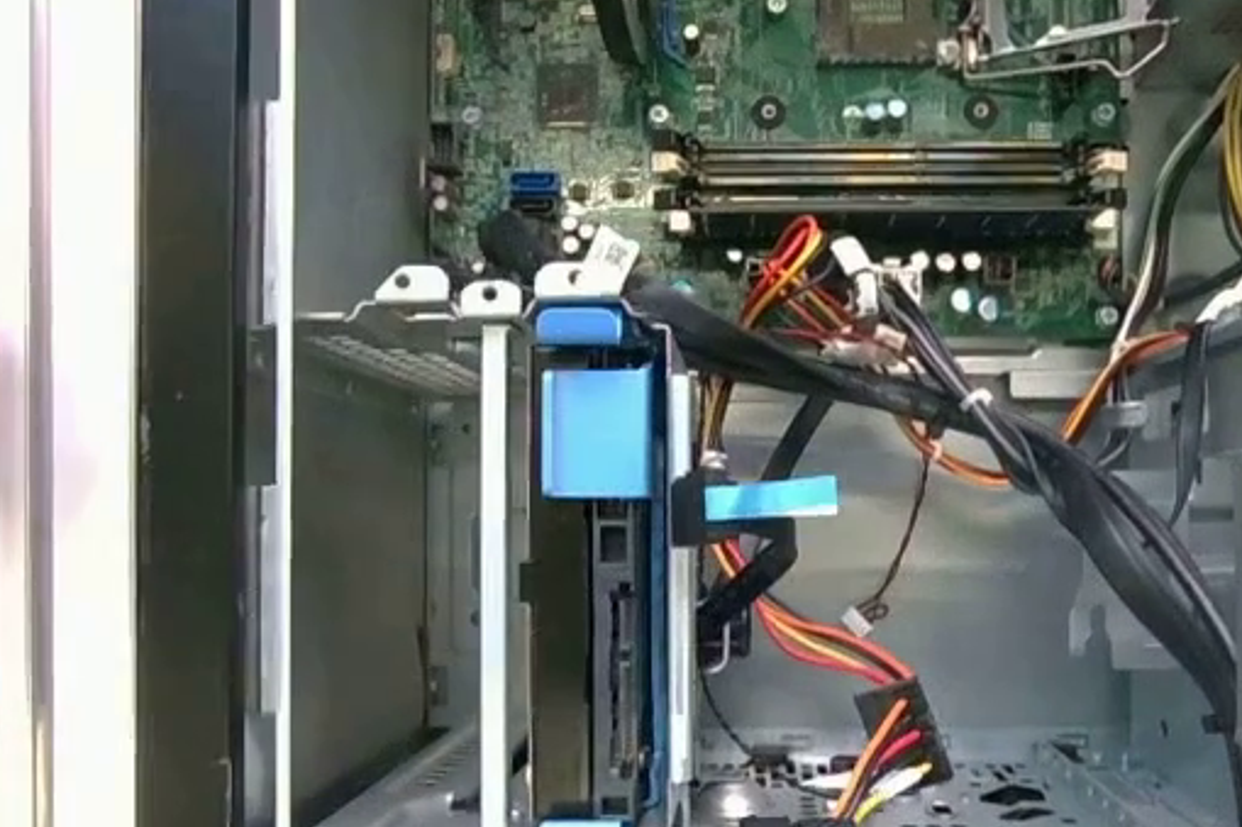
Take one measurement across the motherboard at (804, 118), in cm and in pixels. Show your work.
True span ~ 24.3 cm
Opposite edges: (433, 118), (1118, 118)
Span in pixels = 1118 - 433 = 685 px
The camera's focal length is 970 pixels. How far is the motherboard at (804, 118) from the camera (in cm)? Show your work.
Depth = focal length * true span / span in pixels = 970 * 24.3 / 685 = 34.4 cm
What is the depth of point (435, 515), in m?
0.353
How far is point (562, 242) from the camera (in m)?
0.340
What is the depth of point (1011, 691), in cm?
35.5
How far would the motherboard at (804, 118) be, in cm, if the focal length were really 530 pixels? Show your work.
Depth = focal length * true span / span in pixels = 530 * 24.3 / 685 = 18.8 cm
